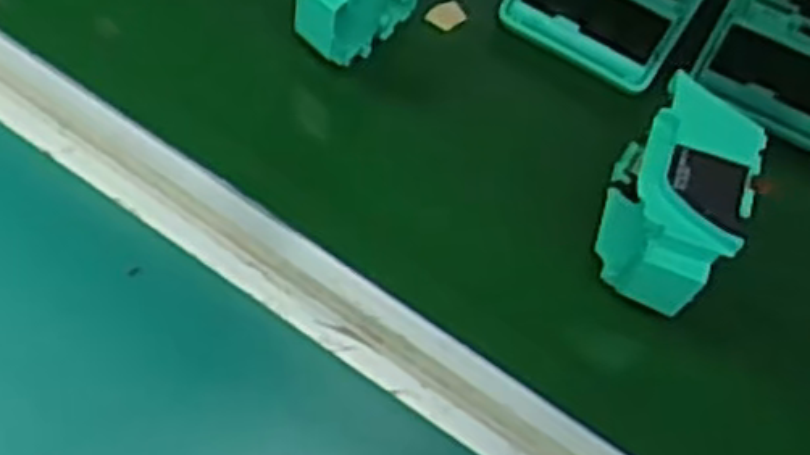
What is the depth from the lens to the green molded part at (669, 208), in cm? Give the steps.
Opposite edges: (741, 111), (619, 295)
True size parallel to the image plane ≈ 8.9 cm
Size in the image = √((741 - 619)² + (295 - 111)²) = 221 px
Focal length ≈ 1050 px
Distance = focal length · true size / size in the image = 1050 · 8.9 / 221 = 42.3 cm
